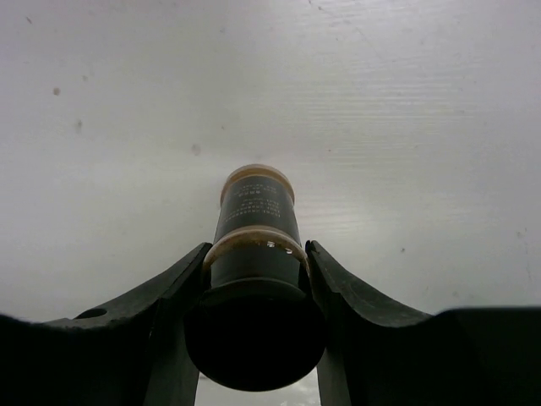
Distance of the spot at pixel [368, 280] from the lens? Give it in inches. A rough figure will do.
11 inches
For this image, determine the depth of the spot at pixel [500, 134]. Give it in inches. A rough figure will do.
9 inches
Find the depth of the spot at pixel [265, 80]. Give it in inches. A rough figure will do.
9 inches
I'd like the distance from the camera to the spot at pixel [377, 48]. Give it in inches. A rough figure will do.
9 inches
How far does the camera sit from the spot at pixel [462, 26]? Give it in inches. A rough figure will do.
8 inches
